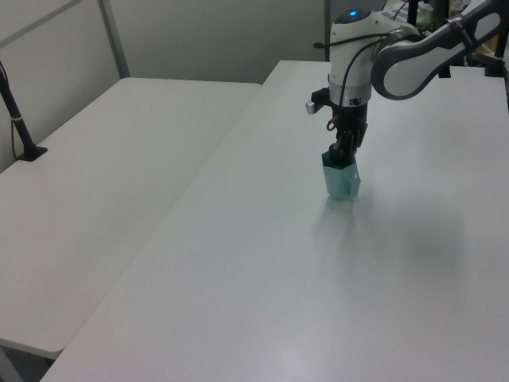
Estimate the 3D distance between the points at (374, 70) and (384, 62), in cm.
2.4
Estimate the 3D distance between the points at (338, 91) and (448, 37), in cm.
23.9
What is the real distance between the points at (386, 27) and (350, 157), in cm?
30.9
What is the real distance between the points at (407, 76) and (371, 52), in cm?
12.6
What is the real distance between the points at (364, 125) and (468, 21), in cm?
35.4
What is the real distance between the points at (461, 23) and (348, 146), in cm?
36.4
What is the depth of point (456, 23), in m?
0.814
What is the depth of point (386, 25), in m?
0.918
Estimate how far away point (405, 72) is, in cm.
84.8
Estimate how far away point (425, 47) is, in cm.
83.3
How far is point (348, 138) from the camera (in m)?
1.078
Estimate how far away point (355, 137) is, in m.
1.098
